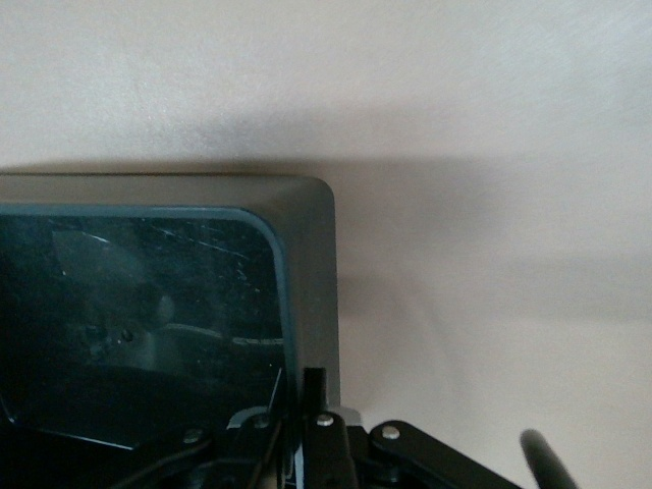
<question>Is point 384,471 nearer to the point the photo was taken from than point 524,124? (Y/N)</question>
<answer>Y</answer>
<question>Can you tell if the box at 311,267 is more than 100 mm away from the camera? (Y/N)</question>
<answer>Y</answer>
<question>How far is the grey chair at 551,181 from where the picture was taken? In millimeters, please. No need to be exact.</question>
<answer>Not visible</answer>
